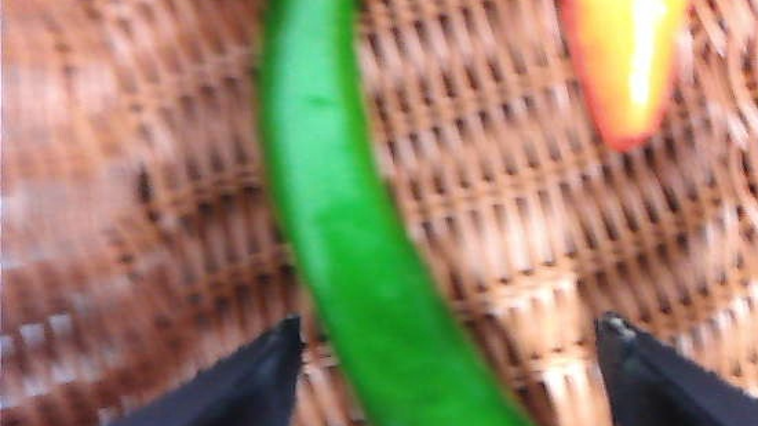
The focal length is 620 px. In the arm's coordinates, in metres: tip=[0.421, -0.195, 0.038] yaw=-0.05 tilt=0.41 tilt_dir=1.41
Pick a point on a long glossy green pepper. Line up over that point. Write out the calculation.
Long glossy green pepper: pixel (363, 290)
Spot straight below the gripper: (451, 335)
Error right in the picture ≈ -0.017 m
Error up in the picture ≈ 0.011 m
Picture right, in the arm's axes = (cos(yaw), sin(yaw)) = (cos(-0.05), sin(-0.05)) = (0.999, -0.050)
Picture up, in the arm's axes = (-sin(yaw), cos(yaw)) = (0.050, 0.999)
Move = error right × picture right + error up × picture up = -0.017 × (0.999, -0.050) + 0.011 × (0.050, 0.999) = (-0.016, 0.012) m
Goal = tip + move = (0.421, -0.195) + (-0.016, 0.012) = (0.405, -0.183) m
Distance to move = √((-0.016)² + 0.012²) = 0.02000 m
Lined up to begin with (within 0.02 m)? 0.02000 ≥ 0.02, so no
